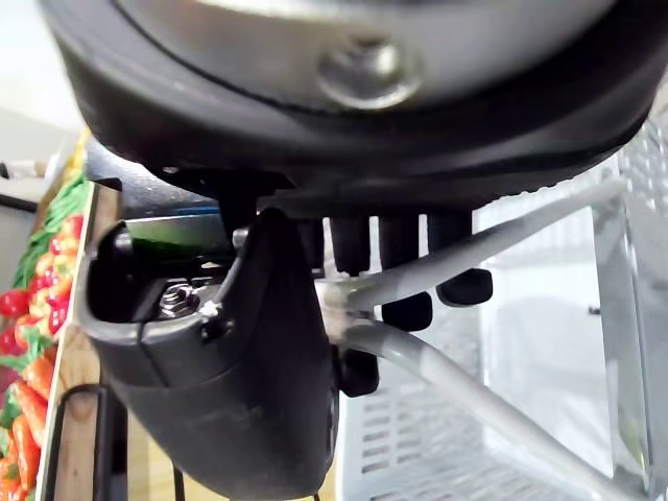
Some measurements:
The distance between the camera and the point at (321, 220) comes out to 111mm.
Relative to the camera, the point at (439, 415) is deeper than the point at (233, 268) by 266mm.
The estimated depth of the point at (214, 199) from the camera is 60mm.
